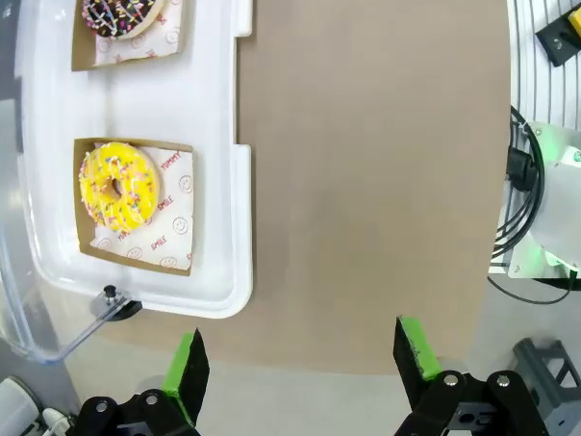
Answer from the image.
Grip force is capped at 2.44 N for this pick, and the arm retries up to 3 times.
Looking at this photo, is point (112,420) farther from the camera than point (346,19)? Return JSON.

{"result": false}

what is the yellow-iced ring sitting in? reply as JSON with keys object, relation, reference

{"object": "yellow-iced ring", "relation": "in", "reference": "paper-lined cardboard box"}

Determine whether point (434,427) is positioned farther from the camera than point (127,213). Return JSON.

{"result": false}

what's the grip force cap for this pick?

2.44 N

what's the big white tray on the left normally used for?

It's for holding, carrying or serving things such as food.

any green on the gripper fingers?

yes, both have green

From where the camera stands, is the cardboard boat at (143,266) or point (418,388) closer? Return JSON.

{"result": "point (418,388)"}

